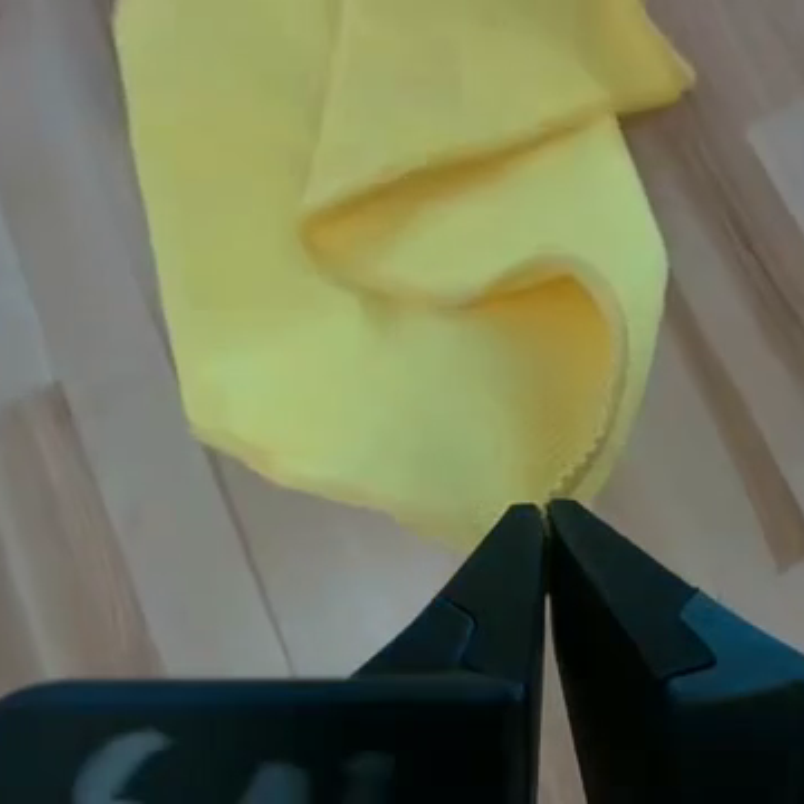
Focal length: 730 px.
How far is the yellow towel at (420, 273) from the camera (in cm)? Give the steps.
Actual size ≈ 18.2 cm
Endpoints: (159, 273), (664, 273)
Size in pixels = 664 - 159 = 505 px
Depth = focal length × actual size / size in pixels = 730 × 18.2 / 505 = 26.3 cm
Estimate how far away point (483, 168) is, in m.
0.253
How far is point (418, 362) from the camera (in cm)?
24.9
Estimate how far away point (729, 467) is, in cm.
23.4
